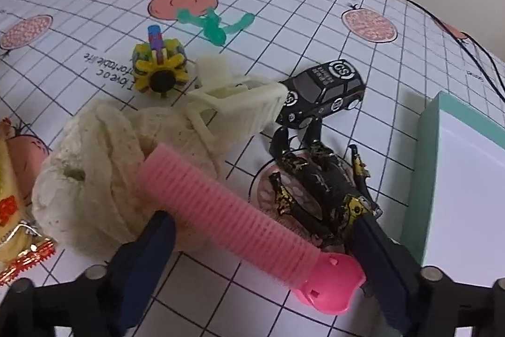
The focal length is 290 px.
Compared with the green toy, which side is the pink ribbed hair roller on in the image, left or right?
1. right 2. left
1.
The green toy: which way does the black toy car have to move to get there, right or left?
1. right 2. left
2.
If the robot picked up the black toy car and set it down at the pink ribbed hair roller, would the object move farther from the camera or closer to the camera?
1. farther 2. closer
2.
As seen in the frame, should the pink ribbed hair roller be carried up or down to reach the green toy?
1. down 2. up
2.
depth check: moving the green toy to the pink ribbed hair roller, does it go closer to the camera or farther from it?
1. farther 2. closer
2.
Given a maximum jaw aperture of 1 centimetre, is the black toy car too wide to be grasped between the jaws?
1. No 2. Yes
2.
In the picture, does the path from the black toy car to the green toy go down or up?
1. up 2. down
1.
